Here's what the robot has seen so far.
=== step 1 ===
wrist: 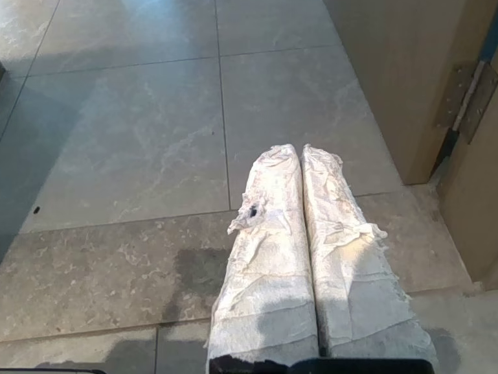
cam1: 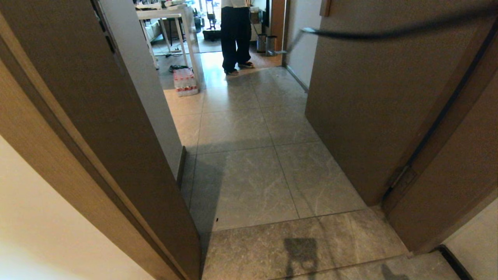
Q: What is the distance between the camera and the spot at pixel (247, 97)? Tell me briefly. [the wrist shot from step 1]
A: 1190 millimeters or so.
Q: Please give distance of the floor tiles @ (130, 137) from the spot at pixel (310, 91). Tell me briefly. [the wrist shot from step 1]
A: Approximately 515 millimeters.
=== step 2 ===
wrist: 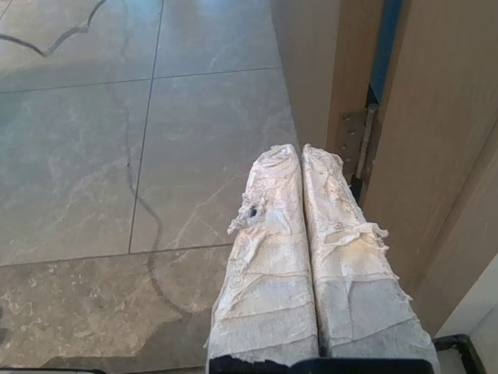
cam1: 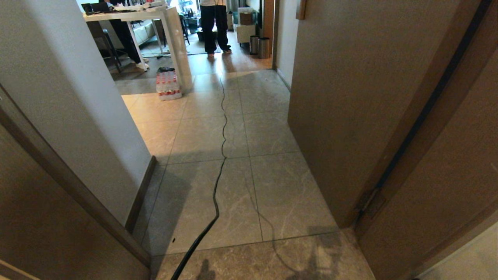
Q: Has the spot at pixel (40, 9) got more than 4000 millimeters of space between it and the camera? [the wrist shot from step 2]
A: no
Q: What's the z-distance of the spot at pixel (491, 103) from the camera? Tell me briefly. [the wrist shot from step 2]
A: Somewhere near 334 millimeters.
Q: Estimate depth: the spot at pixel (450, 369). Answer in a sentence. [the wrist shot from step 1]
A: It's about 706 millimeters away.
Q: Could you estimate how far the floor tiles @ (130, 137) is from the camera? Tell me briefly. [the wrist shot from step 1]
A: Estimated at 1108 millimeters.
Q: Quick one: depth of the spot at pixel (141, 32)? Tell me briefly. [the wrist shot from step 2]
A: Approximately 1444 millimeters.
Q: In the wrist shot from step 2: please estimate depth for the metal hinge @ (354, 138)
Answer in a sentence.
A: That's 692 millimeters.
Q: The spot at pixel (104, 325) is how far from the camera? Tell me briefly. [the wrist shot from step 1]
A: Somewhere near 786 millimeters.
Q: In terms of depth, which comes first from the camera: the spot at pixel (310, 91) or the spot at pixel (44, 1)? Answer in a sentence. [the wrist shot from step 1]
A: It looks like the spot at pixel (310, 91) is nearer.
